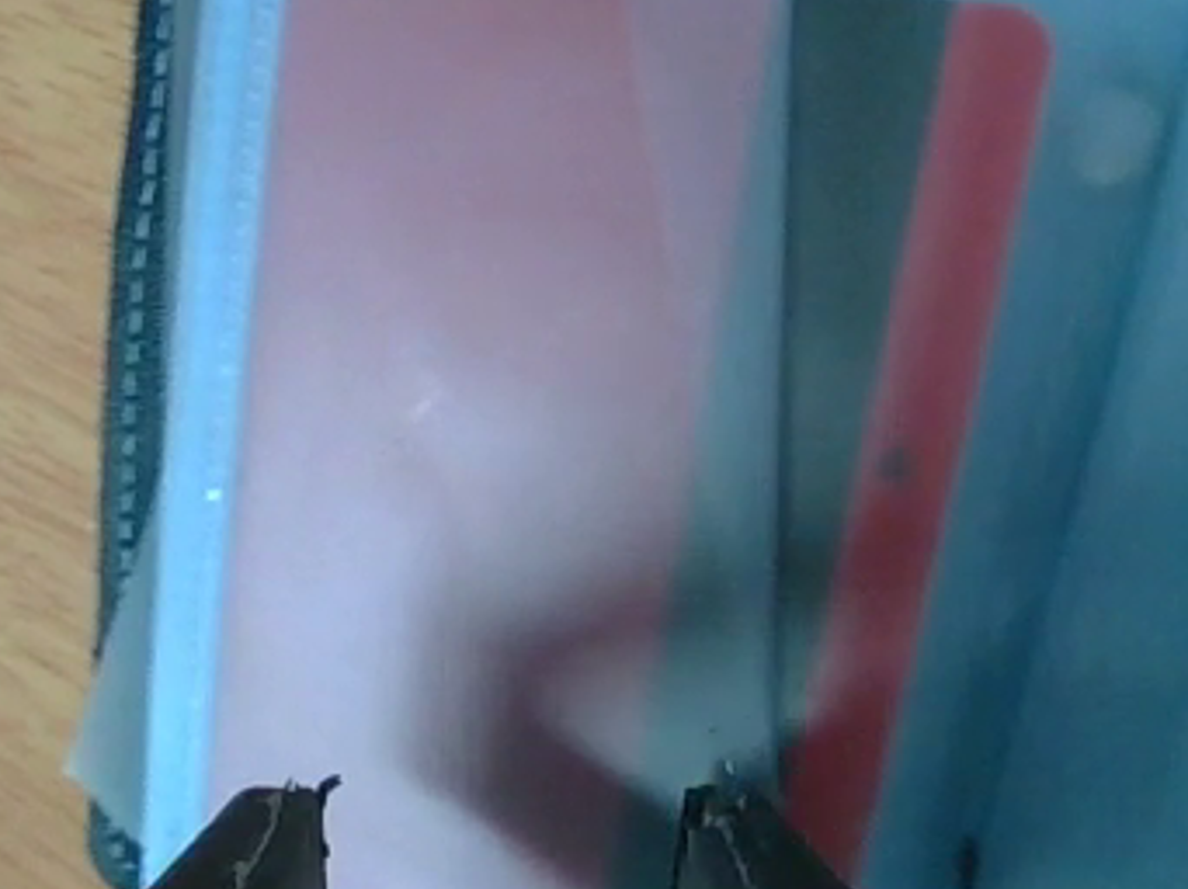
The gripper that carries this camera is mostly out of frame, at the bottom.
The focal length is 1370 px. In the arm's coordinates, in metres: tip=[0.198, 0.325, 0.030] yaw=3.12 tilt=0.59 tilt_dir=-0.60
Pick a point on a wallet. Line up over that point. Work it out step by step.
Wallet: at (960, 366)
Going straight down, the gripper lands at: (554, 812)
Error right in the picture ≈ 0.027 m
Error up in the picture ≈ 0.036 m
Picture right, in the arm's axes = (cos(yaw), sin(yaw)) = (cos(3.12), sin(3.12)) = (-1.000, 0.022)
Picture up, in the arm's axes = (-sin(yaw), cos(yaw)) = (-0.022, -1.000)
Move = error right × picture right + error up × picture up = 0.027 × (-1.000, 0.022) + 0.036 × (-0.022, -1.000) = (-0.028, -0.035) m
Target = tip + move = (0.198, 0.325) + (-0.028, -0.035) = (0.170, 0.290) m
Length of the move = √((-0.028)² + (-0.035)²) = 0.045 m
Lined up to begin with (within 0.02 m)? 0.045 ≥ 0.02, so no
